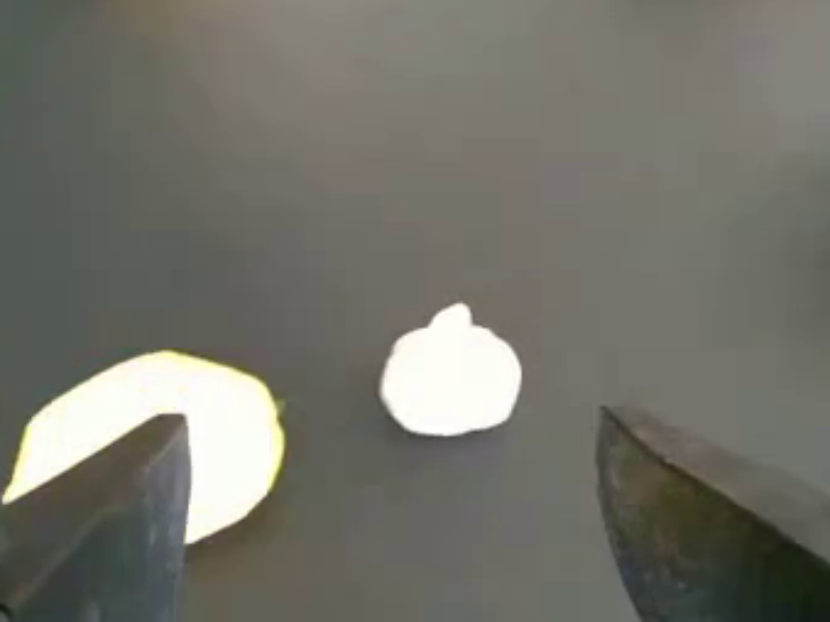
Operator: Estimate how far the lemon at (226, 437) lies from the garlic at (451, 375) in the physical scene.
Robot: Around 71 millimeters
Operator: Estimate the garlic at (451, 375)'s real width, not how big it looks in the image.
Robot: Around 39 millimeters
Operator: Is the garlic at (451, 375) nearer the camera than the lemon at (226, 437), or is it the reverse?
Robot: The lemon
